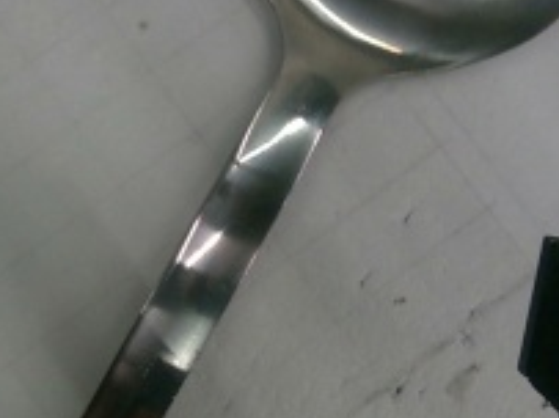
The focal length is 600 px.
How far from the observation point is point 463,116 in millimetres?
161

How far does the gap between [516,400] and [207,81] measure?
110 millimetres

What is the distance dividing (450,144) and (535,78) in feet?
0.091

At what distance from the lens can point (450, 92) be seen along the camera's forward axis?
16.1 centimetres

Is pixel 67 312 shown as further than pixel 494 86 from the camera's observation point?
No

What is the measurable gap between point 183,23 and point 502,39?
0.252 ft

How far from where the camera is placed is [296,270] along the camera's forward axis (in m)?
0.151

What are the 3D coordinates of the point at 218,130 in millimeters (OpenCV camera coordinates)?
(-16, -20, 151)

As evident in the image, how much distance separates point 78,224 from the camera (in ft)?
0.467

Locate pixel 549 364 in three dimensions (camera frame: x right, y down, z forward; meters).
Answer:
(0.039, 0.023, 0.095)

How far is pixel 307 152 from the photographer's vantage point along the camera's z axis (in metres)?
0.148

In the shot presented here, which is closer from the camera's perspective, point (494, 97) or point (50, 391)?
point (50, 391)

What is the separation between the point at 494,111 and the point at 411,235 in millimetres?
38

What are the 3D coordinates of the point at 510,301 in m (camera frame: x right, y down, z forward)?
(0.056, 0.023, 0.159)

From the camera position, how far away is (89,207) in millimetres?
143

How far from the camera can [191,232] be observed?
142 millimetres

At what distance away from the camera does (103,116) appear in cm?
14.6

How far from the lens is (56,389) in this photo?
0.138 meters

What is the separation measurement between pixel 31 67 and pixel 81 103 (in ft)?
0.051

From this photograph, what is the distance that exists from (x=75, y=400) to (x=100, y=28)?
9.3 cm
